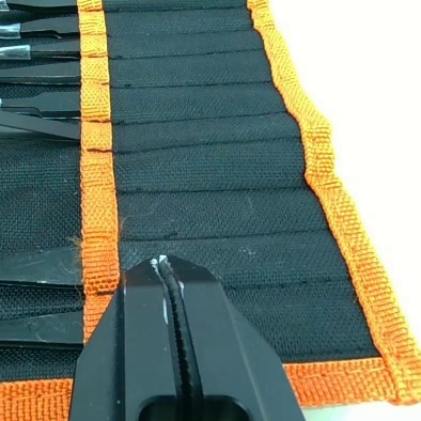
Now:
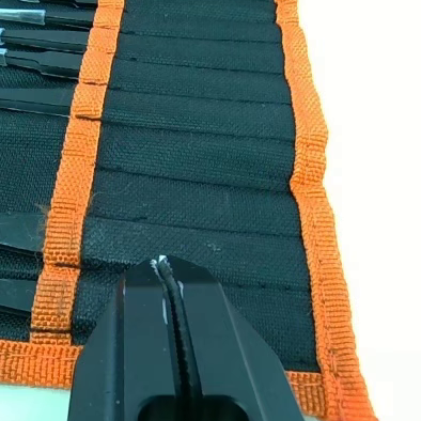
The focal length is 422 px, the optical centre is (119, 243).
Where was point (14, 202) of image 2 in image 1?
[50, 232]
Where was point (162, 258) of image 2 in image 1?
on the gripper
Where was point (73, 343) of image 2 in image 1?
hidden
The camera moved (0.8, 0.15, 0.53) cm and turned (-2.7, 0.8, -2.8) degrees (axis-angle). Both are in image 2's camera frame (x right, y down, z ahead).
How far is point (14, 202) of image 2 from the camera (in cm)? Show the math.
Match in image 1: (50, 232)
Lens distortion: small
Corrected for the turn = (50, 232) rotated by (2.7, -0.8, 2.8) degrees = (45, 208)
Shift in x = 45 − 14 = 31 px
Pixels from centre = 45 − 119 = -74 px
Depth = (focal length × move right − pixels from centre × move ahead) ÷ shift = (422 × 0.8 − (-74) × 0.53) ÷ 31 = (337.6 − (-39.22)) ÷ 31 = 376.82 ÷ 31 = 12.2 cm
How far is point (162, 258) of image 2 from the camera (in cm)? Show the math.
Match in image 1: it moves with the camera, so can't triangulate
Estimated depth ≈ 9.0 cm
